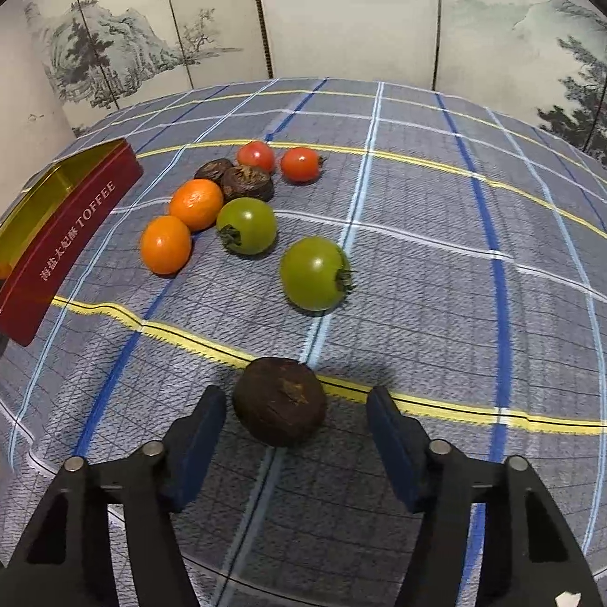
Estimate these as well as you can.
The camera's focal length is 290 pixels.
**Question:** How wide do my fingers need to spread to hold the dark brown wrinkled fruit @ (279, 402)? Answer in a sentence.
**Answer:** The dark brown wrinkled fruit @ (279, 402) is approximately 3.8 centimeters in width.

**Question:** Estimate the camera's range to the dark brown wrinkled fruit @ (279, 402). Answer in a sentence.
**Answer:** Seen from the camera, the dark brown wrinkled fruit @ (279, 402) lies at a depth of 10.4 centimeters.

